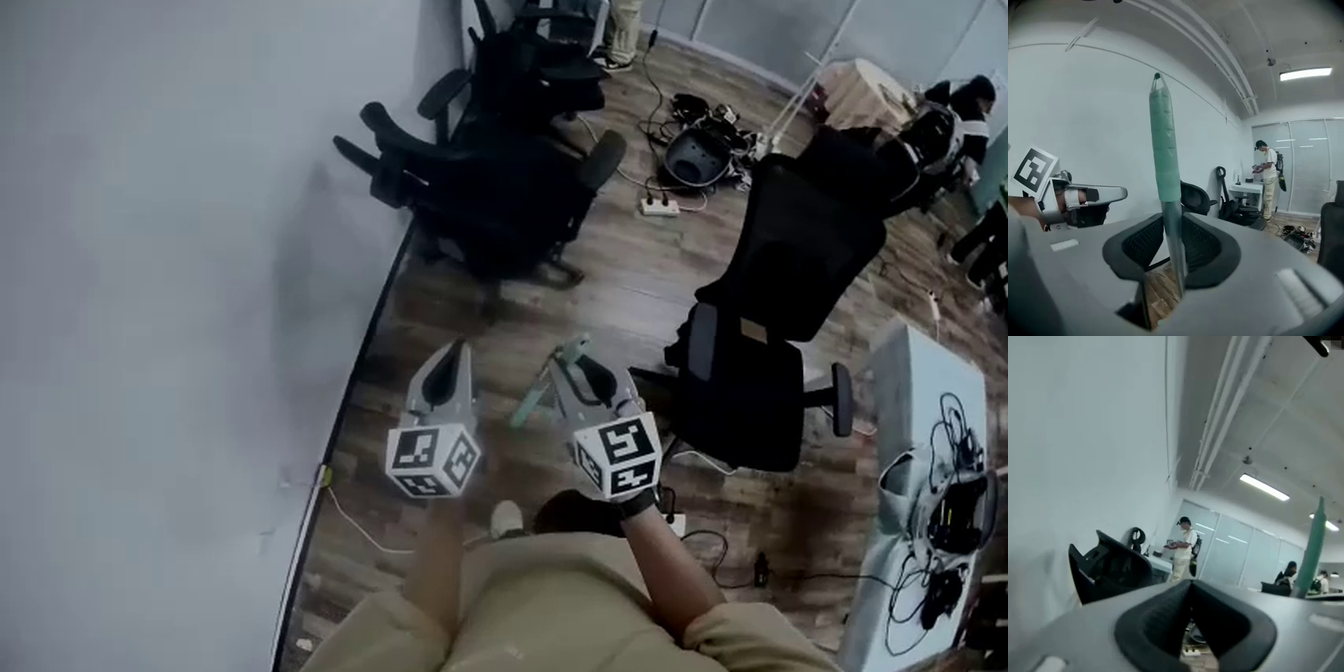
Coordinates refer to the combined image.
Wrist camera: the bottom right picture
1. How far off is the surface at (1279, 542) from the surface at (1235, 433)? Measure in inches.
140.0 inches.
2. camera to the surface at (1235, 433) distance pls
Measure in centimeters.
254.5 centimeters.
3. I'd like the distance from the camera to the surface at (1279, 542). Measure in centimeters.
346.3 centimeters.
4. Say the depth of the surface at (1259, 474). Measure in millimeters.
3199 millimeters.
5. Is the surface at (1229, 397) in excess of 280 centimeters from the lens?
No.
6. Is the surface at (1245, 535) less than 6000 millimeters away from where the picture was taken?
Yes.
